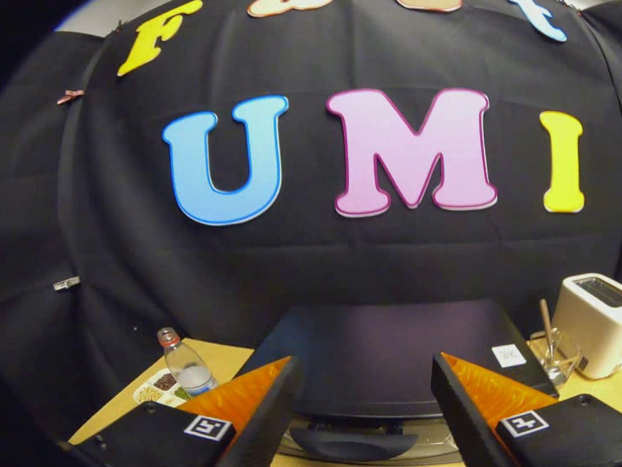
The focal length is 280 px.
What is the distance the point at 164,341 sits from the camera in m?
0.379

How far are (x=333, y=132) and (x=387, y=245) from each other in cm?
29.6

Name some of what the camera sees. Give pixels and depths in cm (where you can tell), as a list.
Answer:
- glass door (430, 446)
- black toaster oven (379, 353): 30.4 cm
- white slot toaster (602, 323)
- clear water bottle (185, 364)

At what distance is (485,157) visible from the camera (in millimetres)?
470

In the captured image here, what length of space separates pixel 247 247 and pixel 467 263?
508mm

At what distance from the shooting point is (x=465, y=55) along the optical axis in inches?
16.38

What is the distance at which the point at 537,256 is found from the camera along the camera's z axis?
487 millimetres

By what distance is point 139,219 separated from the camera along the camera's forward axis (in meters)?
0.687

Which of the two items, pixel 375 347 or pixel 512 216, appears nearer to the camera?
pixel 375 347

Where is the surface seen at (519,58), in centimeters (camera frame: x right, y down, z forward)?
(46.4, -50.8, 37.8)

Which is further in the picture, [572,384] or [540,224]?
[540,224]

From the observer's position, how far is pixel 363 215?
563mm

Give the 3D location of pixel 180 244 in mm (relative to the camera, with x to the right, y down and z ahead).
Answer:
(-358, 32, 684)

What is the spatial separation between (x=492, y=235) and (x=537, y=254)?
14.6 centimetres

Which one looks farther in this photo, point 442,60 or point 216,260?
point 216,260

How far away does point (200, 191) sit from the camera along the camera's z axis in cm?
62.8

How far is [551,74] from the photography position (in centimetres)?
36.3

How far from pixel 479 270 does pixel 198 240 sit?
685 mm
